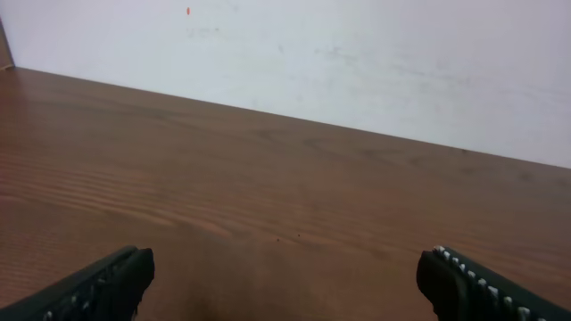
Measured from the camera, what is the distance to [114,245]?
0.913 feet

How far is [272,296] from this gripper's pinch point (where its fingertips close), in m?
0.19

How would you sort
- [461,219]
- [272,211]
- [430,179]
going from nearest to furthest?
[272,211], [461,219], [430,179]

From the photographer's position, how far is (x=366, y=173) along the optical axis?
1.555ft

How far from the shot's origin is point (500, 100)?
57.9 centimetres

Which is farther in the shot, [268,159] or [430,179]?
[430,179]

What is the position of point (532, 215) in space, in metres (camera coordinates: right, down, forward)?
(0.393, 0.087, 0.460)

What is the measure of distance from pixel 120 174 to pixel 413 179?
0.44 metres

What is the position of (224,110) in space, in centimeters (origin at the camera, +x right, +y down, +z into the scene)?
(-12.6, -10.2, 58.3)

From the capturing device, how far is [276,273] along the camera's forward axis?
0.937 feet

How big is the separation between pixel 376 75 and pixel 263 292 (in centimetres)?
45.5

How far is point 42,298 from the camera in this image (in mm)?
61

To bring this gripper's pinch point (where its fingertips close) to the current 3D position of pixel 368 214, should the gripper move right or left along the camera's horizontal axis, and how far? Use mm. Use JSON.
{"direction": "right", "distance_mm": 110}

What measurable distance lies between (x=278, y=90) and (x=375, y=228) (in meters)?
0.34

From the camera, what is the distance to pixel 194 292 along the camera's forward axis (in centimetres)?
25.4

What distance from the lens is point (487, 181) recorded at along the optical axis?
52.8cm

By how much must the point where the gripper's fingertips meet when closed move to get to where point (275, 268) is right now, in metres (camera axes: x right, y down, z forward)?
(-0.011, 0.074, 0.194)

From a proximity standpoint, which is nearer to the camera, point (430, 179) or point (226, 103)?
point (430, 179)

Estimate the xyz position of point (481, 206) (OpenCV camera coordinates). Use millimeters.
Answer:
(307, 72, 455)

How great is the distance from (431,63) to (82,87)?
26.39 inches

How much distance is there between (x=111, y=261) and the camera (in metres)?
0.08

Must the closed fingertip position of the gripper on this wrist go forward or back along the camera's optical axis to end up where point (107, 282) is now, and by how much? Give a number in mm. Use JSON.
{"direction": "back", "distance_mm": 19}

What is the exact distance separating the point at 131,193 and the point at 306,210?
212 millimetres

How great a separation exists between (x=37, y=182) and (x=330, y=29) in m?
0.49

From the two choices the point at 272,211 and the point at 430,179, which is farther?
the point at 430,179

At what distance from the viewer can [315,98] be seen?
1.922 feet

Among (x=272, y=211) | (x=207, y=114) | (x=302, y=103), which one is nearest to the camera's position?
(x=272, y=211)
